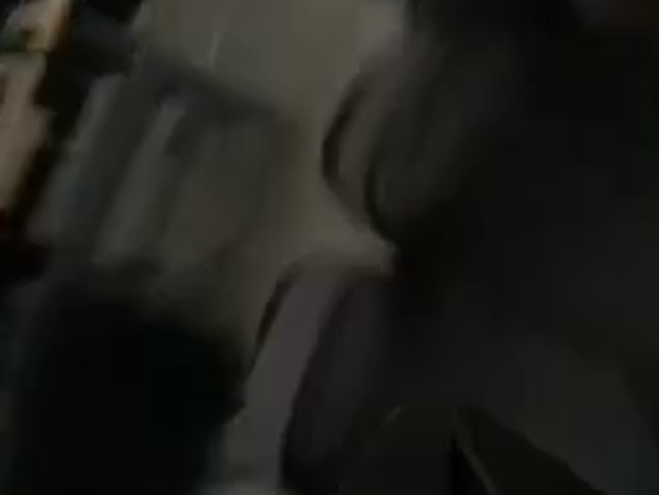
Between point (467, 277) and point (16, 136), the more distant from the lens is point (16, 136).
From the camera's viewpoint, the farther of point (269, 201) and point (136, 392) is point (269, 201).
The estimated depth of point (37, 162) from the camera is 2.56 m.
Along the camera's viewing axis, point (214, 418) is 2.41 m out.
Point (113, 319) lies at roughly 2.30 m from the camera.
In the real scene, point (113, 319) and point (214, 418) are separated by 0.41 m, point to point.
